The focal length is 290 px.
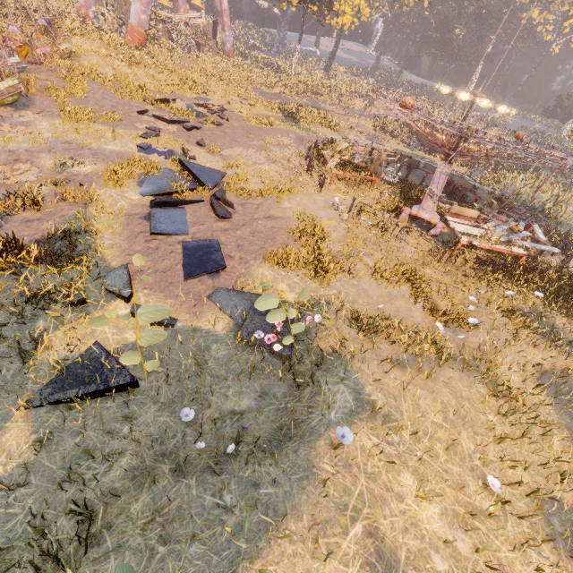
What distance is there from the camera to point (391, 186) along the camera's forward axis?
1580 centimetres

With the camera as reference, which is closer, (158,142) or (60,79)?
(158,142)

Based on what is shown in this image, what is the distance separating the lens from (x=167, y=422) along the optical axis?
4.68m

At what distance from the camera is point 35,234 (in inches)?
277

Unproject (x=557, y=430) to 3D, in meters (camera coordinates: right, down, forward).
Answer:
(5.56, 2.95, 5.88)

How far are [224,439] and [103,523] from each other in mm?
1759

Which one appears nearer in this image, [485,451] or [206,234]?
[485,451]

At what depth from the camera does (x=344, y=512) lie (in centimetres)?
347

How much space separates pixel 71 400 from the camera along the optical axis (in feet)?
14.8

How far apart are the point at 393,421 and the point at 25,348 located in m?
6.36

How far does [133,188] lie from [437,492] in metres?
11.1

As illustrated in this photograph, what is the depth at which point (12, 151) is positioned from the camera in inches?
375

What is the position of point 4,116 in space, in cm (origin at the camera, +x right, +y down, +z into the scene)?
(-1136, -684, 1155)

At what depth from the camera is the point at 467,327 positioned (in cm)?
832

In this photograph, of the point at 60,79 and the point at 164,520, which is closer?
the point at 164,520

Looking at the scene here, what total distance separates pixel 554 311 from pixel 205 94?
25.8m

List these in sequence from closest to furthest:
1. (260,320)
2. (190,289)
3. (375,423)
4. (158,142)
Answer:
1. (375,423)
2. (260,320)
3. (190,289)
4. (158,142)

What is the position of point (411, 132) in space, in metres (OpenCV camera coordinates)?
(13.90, -17.19, 31.89)

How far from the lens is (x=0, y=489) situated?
3.62m

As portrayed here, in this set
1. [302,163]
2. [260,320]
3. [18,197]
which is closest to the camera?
[260,320]

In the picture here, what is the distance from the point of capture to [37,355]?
194 inches

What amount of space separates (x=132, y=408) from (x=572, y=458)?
319 inches

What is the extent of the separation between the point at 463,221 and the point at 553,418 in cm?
878
